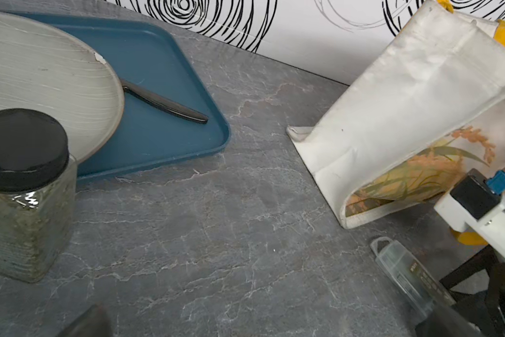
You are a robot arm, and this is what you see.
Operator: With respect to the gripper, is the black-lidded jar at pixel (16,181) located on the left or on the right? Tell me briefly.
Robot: Left.
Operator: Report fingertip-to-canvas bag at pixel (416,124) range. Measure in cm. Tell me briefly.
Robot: About 27.7 cm from the canvas bag at pixel (416,124).
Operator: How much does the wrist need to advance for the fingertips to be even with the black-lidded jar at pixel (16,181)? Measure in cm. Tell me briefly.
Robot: Looks like 6.6 cm.
